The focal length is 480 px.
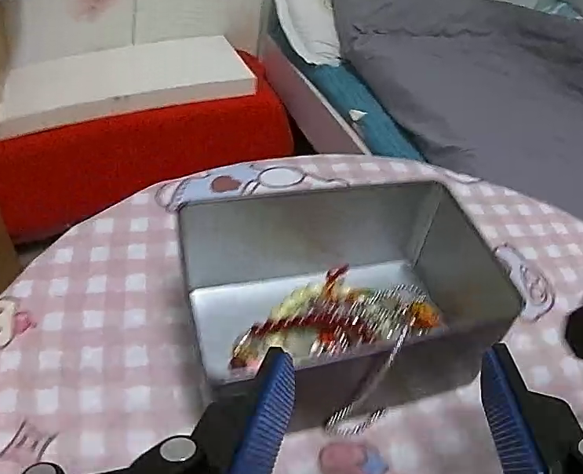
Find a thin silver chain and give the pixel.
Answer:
(393,358)

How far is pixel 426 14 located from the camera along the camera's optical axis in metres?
1.139

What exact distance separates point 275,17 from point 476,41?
1.796 feet

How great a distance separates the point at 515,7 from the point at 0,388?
151.7cm

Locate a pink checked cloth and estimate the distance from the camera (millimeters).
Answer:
(85, 316), 248 millimeters

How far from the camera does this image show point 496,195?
0.368m

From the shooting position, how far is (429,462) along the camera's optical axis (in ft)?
0.678

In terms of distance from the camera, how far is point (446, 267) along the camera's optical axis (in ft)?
0.846

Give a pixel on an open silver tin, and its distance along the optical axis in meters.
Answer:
(462, 261), 0.243 meters

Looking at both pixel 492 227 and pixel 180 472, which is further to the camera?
pixel 492 227

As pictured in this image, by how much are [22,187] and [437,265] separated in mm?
1019

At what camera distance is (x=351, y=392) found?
0.643 feet

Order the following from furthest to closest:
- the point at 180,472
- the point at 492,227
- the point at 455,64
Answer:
the point at 455,64, the point at 492,227, the point at 180,472

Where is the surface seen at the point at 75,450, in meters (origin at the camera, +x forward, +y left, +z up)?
(0.194, 0.104, -0.096)

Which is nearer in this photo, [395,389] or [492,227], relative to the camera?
[395,389]

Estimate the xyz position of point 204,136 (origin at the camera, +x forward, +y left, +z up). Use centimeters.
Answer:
(112.7, 21.1, 23.4)

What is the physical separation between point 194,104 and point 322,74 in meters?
0.309

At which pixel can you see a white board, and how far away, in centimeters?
(129, 78), 108.8 centimeters

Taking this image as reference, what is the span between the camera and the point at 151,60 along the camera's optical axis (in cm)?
116.7

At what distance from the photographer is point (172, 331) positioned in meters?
0.249

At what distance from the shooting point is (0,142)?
926 millimetres
